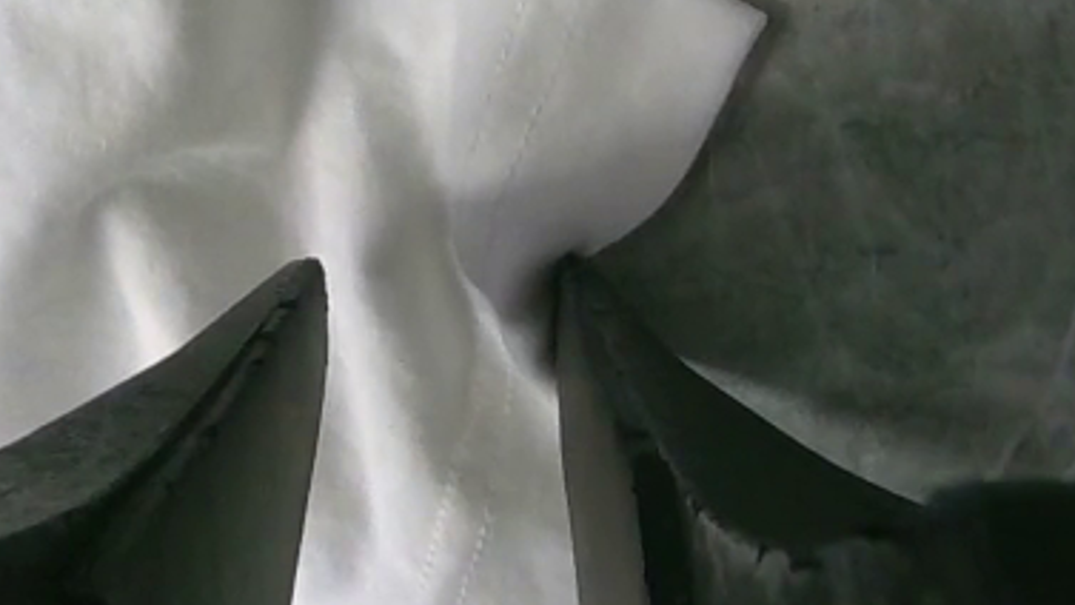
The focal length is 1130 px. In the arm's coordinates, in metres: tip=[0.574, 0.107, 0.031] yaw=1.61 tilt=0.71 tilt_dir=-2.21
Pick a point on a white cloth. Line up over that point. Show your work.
White cloth: at (280, 29)
Spot straight below the gripper: (449, 276)
Offset right in the image ≈ -0.027 m
Offset up in the image ≈ 0.029 m
Image right, in the arm's axes = (cos(yaw), sin(yaw)) = (cos(1.61), sin(1.61)) = (-0.039, 0.999)
Image up, in the arm's axes = (-sin(yaw), cos(yaw)) = (-0.999, -0.039)
Move = offset right × image right + offset up × image up = -0.027 × (-0.039, 0.999) + 0.029 × (-0.999, -0.039) = (-0.028, -0.028) m
New position = tip + move = (0.574, 0.107) + (-0.028, -0.028) = (0.546, 0.079) m
Distance to move = √((-0.028)² + (-0.028)²) = 0.040 m
Already lined up (within 0.02 m)? 0.040 ≥ 0.02, so no
